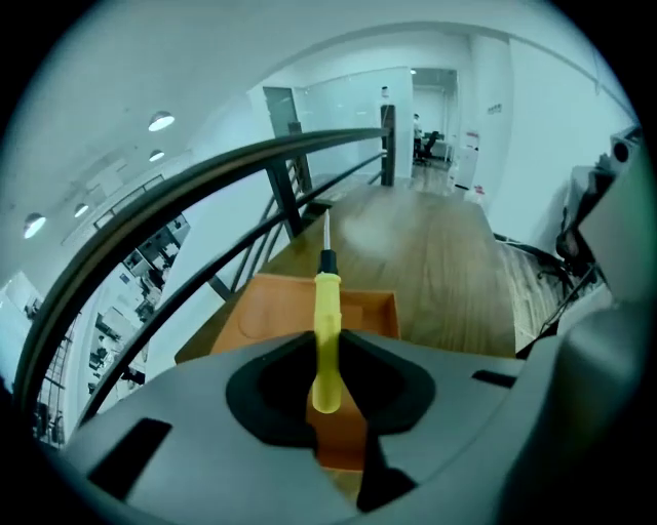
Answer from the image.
<question>ok so the spot at pixel [246, 139] and the spot at pixel [223, 282], which one is further away from the camera in this shot</question>
<answer>The spot at pixel [246, 139]</answer>
<question>ok so the spot at pixel [280, 166] and the yellow screwdriver at [326, 303], which one is further away from the camera in this shot</question>
<answer>The spot at pixel [280, 166]</answer>
<question>ok so the spot at pixel [450, 306] and the spot at pixel [240, 267], which one is further away from the camera in this shot</question>
<answer>The spot at pixel [240, 267]</answer>
<question>How far off is the spot at pixel [373, 255] from whoever took this picture?</question>
<answer>Around 367mm</answer>
<question>In three-dimensional space, how far apart are the spot at pixel [373, 255] and the spot at pixel [240, 267]?</question>
<answer>Around 2044mm</answer>
<question>Calculate the distance from the spot at pixel [280, 166] to the yellow screwdriver at [326, 303].</question>
<answer>Around 466mm</answer>
